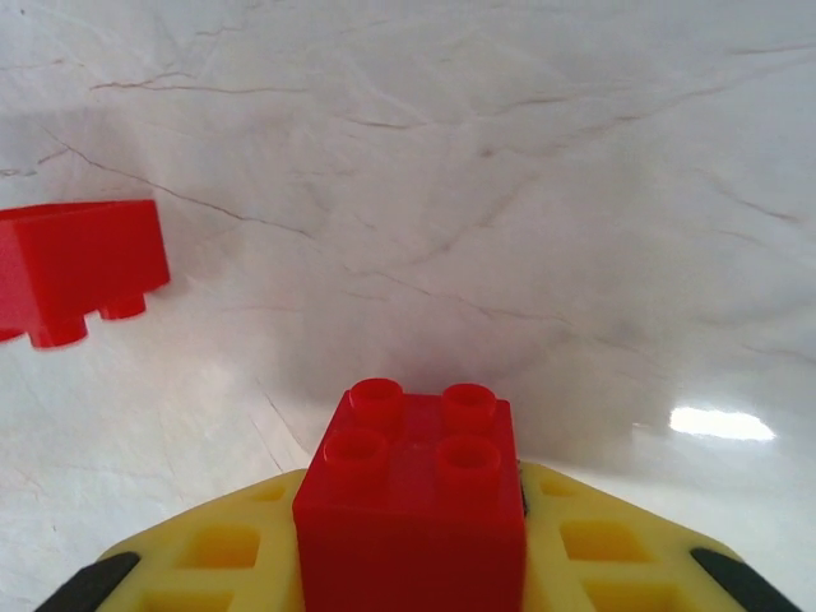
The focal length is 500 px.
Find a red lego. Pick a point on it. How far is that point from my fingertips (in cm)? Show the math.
Where the fingertips would meet: pixel (410, 496), depth ≈ 9.3 cm
Red lego: pixel (409, 509), depth ≈ 6.5 cm
Ahead = object depth - fingertip depth = 6.5 - 9.3 = -2.8 cm
Right of the fingertips ≈ 0.0 cm
Down from the fingertips ≈ -0.9 cm
Distance = sqrt(ahead^2 + right^2 + down^2) = sqrt((-2.8)^2 + 0.0^2 + (-0.9)^2) = 2.9 cm
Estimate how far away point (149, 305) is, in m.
0.12
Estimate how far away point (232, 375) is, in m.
0.12
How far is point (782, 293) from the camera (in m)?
0.08
